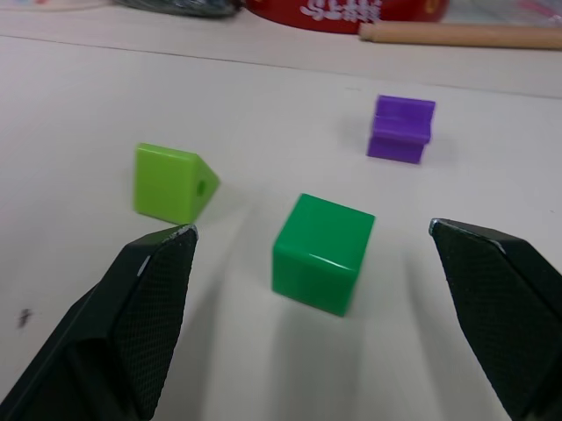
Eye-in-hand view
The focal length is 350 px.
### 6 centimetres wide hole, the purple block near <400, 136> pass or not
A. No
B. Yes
B

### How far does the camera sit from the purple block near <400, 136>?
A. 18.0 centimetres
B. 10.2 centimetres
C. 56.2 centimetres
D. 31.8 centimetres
A

